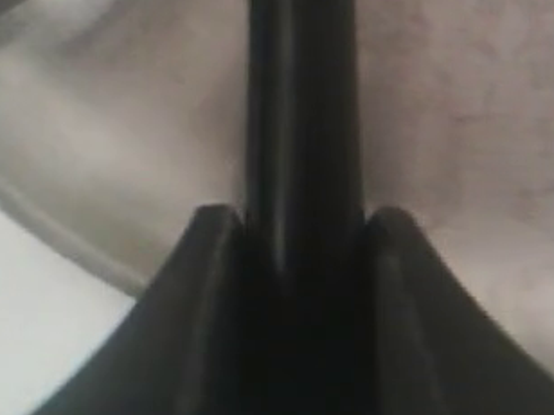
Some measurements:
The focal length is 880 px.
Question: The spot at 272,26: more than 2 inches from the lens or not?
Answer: Yes.

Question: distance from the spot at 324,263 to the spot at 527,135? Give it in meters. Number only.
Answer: 0.049

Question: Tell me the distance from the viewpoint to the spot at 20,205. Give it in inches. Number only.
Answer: 6.1

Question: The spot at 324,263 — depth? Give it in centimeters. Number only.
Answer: 12.4

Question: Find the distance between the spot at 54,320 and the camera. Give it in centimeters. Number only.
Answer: 15.8

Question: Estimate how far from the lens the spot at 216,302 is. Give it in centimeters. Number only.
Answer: 10.3

